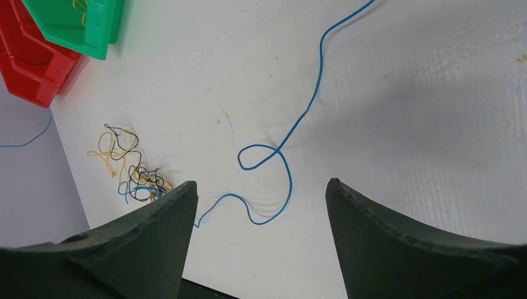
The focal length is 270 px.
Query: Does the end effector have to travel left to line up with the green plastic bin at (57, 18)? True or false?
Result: True
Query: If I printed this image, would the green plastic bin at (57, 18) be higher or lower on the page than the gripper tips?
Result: Higher
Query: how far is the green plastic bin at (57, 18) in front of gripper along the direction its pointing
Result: 28.8 centimeters
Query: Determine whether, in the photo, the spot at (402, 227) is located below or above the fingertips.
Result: Below
